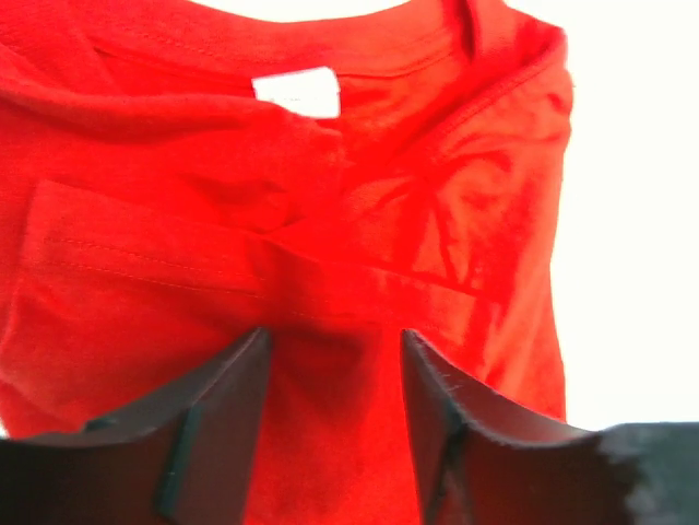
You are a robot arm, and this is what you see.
### Give the lateral move that would center the gripper on the white label at pixel x=309, y=93. (Unit: metres) Number only. Count right as positive.
-0.007

### Forward distance along the gripper's pointing direction, fingertips to the red cloth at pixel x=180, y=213 (metres)? Number only.
0.019

### What left-right shift would put the TCP in line with the red cloth (metres)? Number only. Use signs: + is right.
-0.046

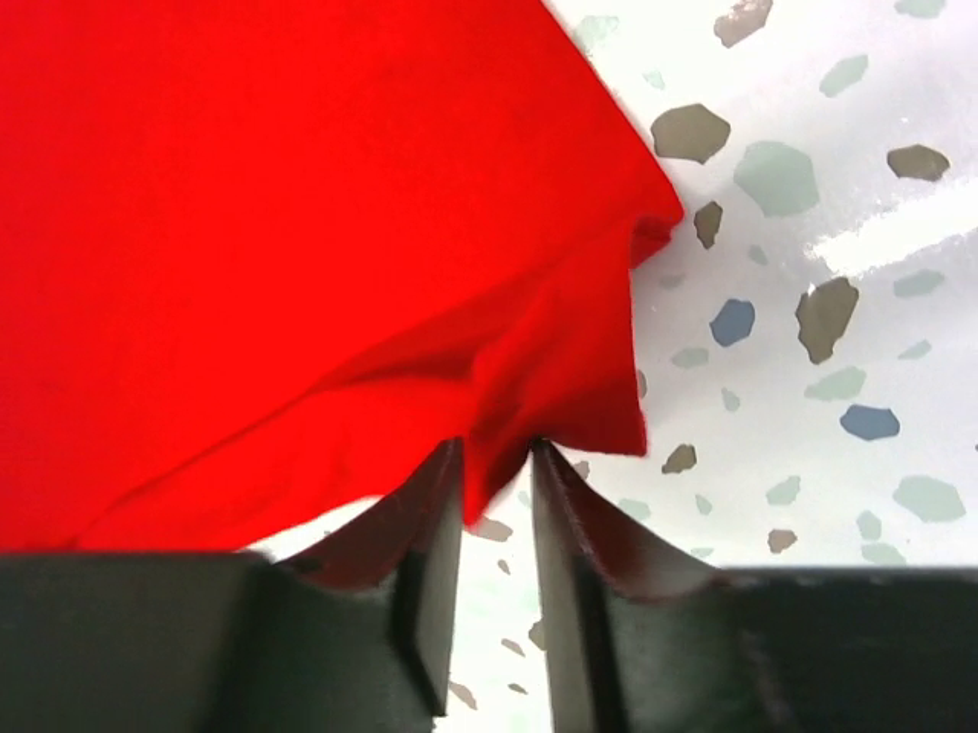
### Give the lateral move that would center the gripper on the red cloth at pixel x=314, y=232. (Unit: metres) Number only. Use signs: + is right.
-0.070

### Forward distance along the gripper's pointing direction, fingertips to the red cloth (metres)? Number only.
0.105

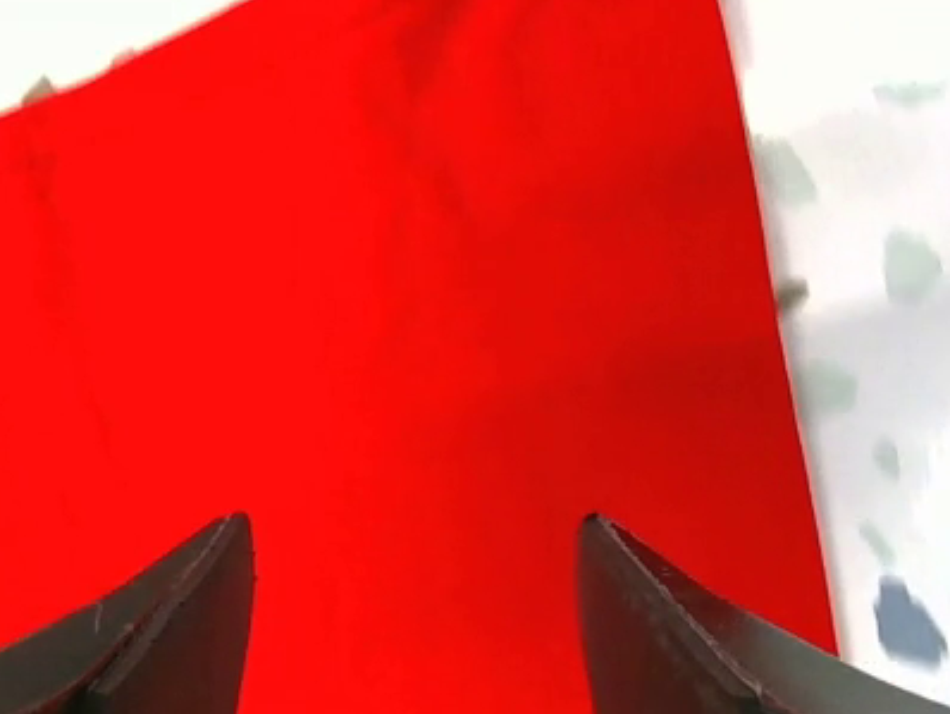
### Give the lateral move that would center the gripper on the red cloth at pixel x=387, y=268. (Unit: metres) Number only. Count right as positive.
-0.007

### Forward distance along the gripper's pointing direction, fingertips to the red cloth (metres)? Number only.
0.096

